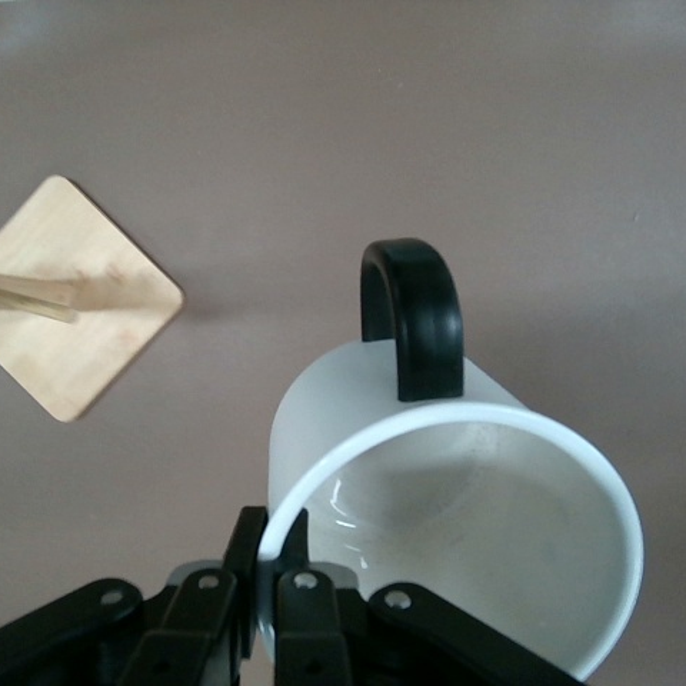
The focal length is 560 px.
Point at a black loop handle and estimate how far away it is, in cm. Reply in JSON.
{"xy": [412, 317], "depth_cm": 12.5}
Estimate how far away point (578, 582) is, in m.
0.156
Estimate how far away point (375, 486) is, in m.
0.214
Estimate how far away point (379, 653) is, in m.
0.108
